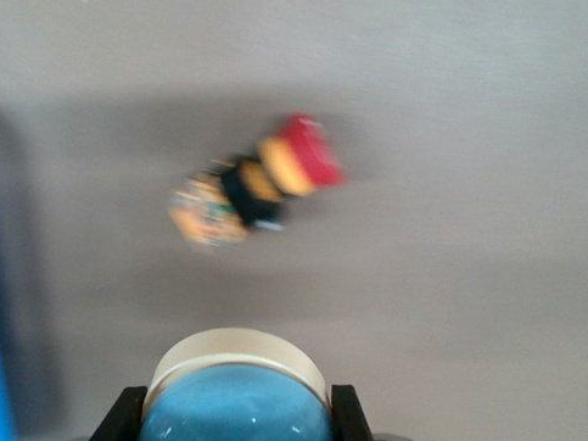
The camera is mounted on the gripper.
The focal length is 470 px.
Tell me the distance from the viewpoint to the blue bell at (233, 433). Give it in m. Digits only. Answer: 0.115
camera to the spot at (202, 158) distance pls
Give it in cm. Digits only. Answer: 24.4
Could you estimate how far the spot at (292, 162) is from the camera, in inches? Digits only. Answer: 8.4
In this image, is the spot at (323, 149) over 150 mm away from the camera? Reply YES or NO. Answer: YES.
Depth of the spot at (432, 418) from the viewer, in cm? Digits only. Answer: 28.2
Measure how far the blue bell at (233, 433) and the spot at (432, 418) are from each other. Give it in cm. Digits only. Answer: 20.4
